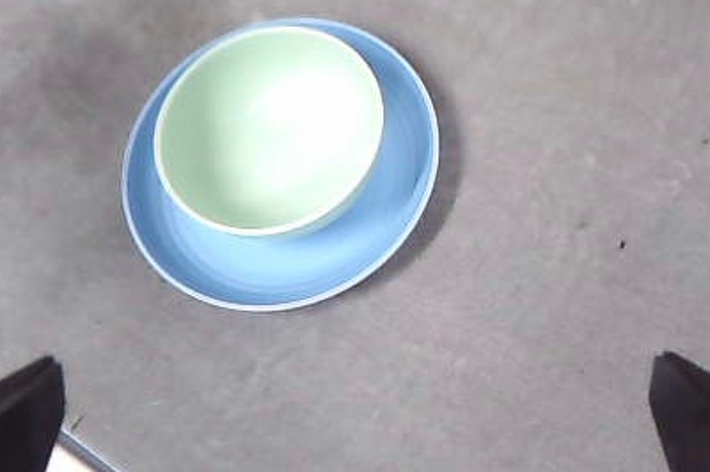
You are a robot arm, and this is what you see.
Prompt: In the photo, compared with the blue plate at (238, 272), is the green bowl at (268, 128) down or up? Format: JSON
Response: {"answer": "up"}

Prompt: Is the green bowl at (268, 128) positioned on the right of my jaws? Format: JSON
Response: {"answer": false}

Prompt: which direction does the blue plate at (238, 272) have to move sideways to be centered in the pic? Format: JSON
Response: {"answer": "right"}

